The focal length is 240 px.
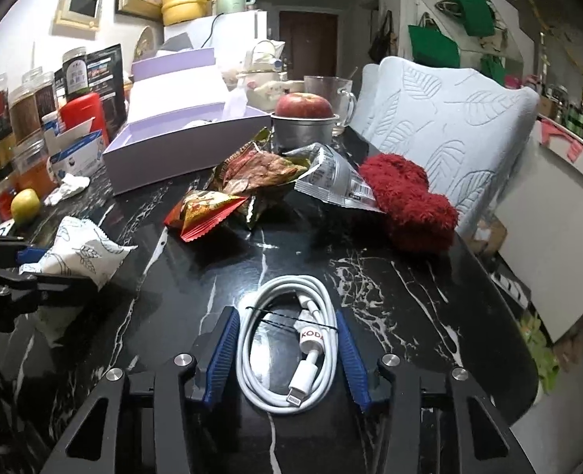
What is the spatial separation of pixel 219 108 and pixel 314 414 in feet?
1.694

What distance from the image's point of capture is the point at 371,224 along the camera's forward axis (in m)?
0.200

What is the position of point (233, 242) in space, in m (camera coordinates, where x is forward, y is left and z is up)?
(0.179, 0.043, -0.004)

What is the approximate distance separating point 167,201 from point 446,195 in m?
0.388

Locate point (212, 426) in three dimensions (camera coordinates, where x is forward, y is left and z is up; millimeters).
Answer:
(80, 35, -84)

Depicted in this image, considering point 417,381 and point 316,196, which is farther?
point 316,196

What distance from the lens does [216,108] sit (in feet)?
1.423

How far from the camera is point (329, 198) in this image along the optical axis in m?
0.166

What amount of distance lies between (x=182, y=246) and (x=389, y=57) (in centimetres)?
63.6

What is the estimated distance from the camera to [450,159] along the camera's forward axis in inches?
12.83

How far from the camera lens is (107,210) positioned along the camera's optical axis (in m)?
0.221

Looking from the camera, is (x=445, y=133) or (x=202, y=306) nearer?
(x=202, y=306)

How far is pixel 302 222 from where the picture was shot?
20.0 cm

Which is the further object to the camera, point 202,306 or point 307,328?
point 202,306

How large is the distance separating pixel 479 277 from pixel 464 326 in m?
0.060

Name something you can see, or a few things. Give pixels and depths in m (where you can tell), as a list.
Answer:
- coiled white cable (288, 346)
- leaf-pattern cushion (450, 117): 0.333 m
- lemon (25, 206)

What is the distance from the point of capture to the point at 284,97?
29.4cm

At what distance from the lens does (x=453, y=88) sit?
1.100 ft
